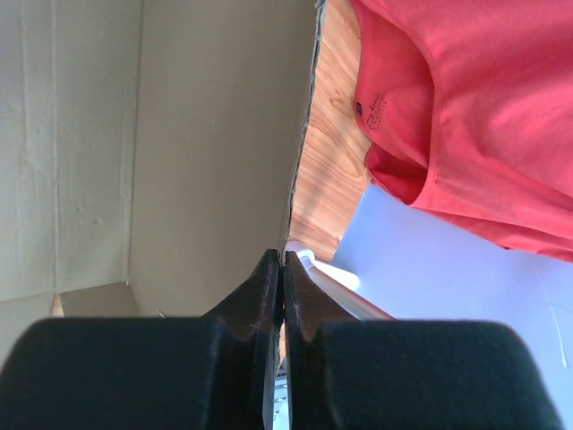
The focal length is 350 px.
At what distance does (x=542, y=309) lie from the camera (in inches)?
17.90

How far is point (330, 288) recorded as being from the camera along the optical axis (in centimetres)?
44.2

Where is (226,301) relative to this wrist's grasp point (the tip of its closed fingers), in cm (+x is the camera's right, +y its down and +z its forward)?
(-0.8, 0.3, -5.9)

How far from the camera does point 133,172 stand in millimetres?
317

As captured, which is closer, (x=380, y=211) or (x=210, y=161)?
(x=210, y=161)

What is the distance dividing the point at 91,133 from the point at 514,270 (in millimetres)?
543

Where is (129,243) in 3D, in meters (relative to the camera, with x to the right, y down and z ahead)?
(-0.151, 0.030, 0.338)

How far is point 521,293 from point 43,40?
0.592m

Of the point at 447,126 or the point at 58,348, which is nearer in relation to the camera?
the point at 58,348

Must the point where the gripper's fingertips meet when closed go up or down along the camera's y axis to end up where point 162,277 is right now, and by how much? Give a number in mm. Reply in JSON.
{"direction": "down", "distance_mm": 34}

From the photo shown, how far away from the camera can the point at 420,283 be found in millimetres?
556

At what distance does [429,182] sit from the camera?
1.460ft

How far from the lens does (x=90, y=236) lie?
31.1 centimetres

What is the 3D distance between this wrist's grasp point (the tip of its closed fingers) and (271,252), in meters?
0.011

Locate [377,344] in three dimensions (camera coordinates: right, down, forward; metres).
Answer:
(0.009, 0.012, 0.033)

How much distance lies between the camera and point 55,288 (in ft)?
1.005

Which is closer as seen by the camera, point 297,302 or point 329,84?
point 297,302

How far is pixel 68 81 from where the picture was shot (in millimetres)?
260

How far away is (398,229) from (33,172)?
0.519 meters

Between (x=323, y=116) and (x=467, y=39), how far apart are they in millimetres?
179

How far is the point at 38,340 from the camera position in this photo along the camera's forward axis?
0.033 metres

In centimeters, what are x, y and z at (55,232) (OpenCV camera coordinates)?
(-19.4, 1.7, 29.3)

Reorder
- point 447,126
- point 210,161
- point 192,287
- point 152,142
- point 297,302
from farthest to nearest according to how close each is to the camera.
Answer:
point 447,126 > point 152,142 > point 192,287 > point 210,161 > point 297,302

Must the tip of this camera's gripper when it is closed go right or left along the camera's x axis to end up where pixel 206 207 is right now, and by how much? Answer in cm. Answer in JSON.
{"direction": "left", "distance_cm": 4.4}

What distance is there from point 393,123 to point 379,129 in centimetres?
2.5

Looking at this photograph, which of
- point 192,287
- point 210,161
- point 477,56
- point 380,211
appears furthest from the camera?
point 380,211

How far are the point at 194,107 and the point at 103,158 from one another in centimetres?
12.1
